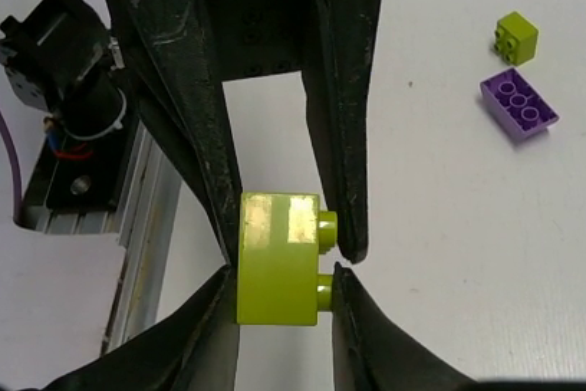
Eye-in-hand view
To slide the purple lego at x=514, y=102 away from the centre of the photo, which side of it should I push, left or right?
Left
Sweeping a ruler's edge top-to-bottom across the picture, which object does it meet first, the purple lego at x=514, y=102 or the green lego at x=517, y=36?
The green lego
